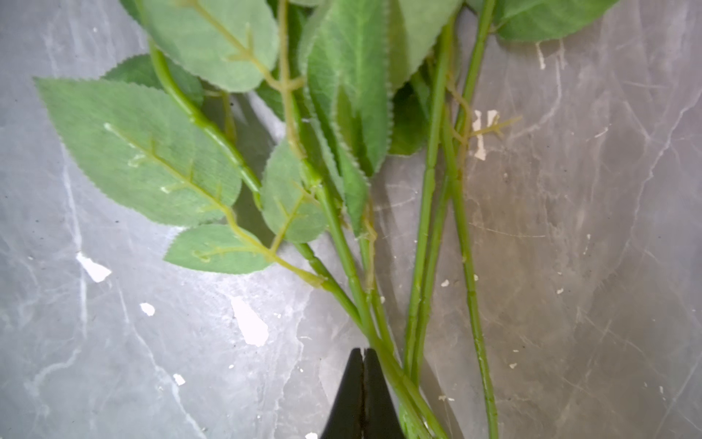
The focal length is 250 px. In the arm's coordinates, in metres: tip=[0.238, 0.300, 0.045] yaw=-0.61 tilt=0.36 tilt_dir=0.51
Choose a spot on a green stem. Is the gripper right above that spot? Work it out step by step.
Green stem: pixel (422, 243)
Where the gripper would land: (350, 320)
Offset right in the image ≈ 0.038 m
Offset up in the image ≈ 0.035 m
Image right, in the arm's axes = (cos(yaw), sin(yaw)) = (cos(-0.61), sin(-0.61)) = (0.820, -0.573)
Image up, in the arm's axes = (-sin(yaw), cos(yaw)) = (0.573, 0.820)
Move = offset right × image right + offset up × image up = 0.038 × (0.820, -0.573) + 0.035 × (0.573, 0.820) = (0.051, 0.007) m
Goal = tip + move = (0.238, 0.300) + (0.051, 0.007) = (0.289, 0.307) m
Distance to move = √(0.051² + 0.007²) = 0.051 m
Lined up (within 0.02 m)? 0.051 ≥ 0.02, so no
